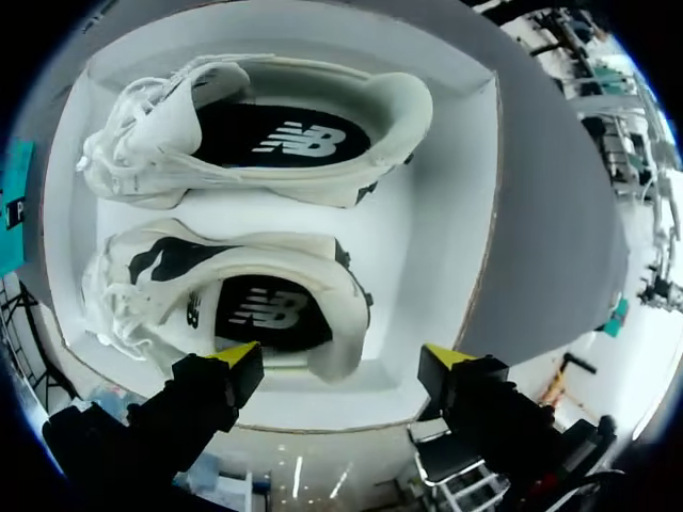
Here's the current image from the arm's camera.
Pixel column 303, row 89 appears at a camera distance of 11.5 cm.
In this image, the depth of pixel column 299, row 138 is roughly 13.3 cm.
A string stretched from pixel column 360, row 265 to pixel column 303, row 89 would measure 15.9 cm.
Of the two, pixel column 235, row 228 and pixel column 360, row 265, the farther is pixel column 360, row 265.
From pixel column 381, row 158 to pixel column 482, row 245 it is 8.6 cm.
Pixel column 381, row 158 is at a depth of 9.4 cm.
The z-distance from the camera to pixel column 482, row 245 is 12.4 cm.
